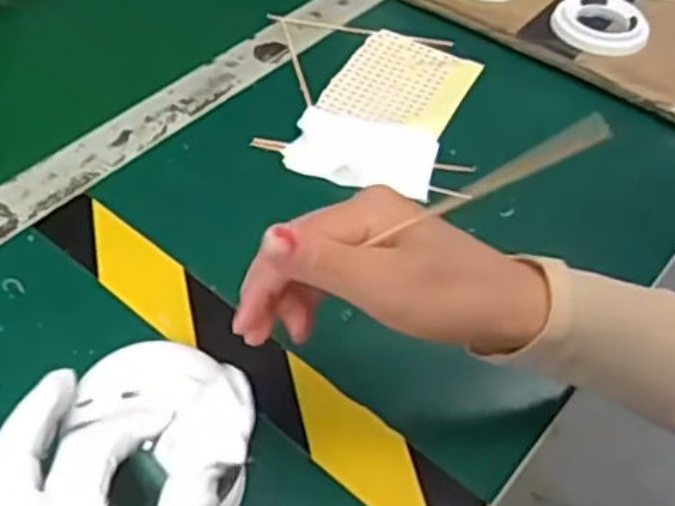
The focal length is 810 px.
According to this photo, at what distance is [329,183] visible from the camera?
1.710 feet

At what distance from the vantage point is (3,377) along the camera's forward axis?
0.412 m

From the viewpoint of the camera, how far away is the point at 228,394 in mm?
316

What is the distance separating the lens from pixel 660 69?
0.621m

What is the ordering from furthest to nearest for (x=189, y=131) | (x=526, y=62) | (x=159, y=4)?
(x=159, y=4)
(x=526, y=62)
(x=189, y=131)

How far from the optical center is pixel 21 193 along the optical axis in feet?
1.631

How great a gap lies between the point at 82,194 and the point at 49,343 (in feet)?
0.361

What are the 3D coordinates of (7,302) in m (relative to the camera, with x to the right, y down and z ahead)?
(-0.181, 0.027, 0.441)

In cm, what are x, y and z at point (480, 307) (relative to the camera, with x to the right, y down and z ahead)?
(5.6, 2.1, 32.3)

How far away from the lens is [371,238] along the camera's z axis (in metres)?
0.316

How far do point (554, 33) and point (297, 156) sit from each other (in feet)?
0.781

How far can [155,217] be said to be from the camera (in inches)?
19.19

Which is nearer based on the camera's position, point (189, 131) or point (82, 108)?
point (189, 131)

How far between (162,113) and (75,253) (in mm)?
136

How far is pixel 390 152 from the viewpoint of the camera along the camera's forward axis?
0.539 m

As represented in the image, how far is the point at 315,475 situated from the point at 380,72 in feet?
1.058

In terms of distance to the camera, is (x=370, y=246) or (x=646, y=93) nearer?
(x=370, y=246)

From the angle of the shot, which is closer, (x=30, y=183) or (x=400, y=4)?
(x=30, y=183)

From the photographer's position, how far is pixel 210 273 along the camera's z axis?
1.524ft

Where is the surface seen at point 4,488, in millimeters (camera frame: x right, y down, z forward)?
(-113, 80, 277)

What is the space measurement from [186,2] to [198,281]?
19.02 inches

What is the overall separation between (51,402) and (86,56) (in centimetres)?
65.5

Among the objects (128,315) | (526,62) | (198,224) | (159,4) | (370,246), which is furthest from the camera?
(159,4)
